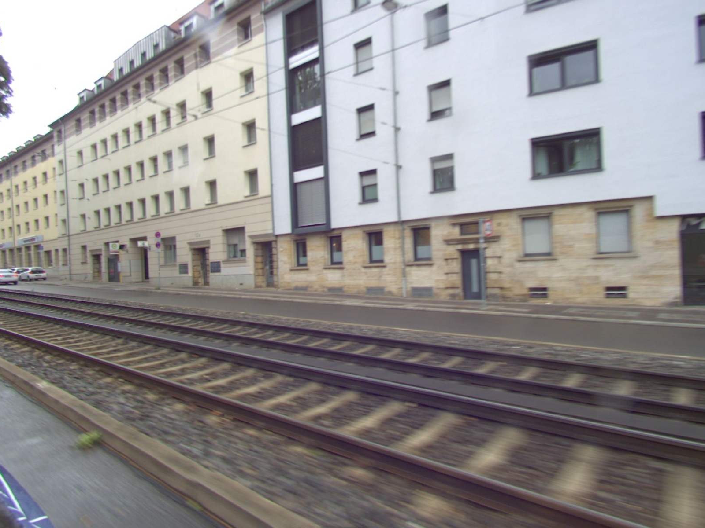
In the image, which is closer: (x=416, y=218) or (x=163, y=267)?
(x=416, y=218)

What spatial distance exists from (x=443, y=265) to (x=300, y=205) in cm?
893

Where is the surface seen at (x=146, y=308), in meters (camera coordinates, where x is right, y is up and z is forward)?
(-8.62, -1.81, 18.40)

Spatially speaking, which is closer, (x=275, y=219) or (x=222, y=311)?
(x=222, y=311)

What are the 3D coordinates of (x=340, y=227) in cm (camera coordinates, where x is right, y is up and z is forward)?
(-58, 180, 2215)

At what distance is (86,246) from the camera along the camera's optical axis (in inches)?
1629

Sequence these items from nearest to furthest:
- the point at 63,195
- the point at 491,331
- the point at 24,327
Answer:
the point at 491,331 < the point at 24,327 < the point at 63,195

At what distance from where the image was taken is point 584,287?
52.5 feet

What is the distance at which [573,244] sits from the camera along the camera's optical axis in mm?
16156

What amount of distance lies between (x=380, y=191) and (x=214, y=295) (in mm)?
12257

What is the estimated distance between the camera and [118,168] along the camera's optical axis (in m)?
37.0

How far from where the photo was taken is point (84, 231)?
42568 mm

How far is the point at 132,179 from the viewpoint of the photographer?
1403 inches

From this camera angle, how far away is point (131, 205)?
35.8 metres

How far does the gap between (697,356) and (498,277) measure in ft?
33.5

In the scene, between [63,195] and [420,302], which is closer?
[420,302]

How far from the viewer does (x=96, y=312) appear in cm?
1815

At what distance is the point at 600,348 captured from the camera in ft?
26.6

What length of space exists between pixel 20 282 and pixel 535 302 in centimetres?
4494

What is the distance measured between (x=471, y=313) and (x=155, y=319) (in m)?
10.8

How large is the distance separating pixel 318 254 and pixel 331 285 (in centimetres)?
181

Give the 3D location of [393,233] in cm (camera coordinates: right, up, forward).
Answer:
(192, 136, 2046)

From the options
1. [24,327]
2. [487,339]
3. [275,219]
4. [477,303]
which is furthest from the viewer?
[275,219]
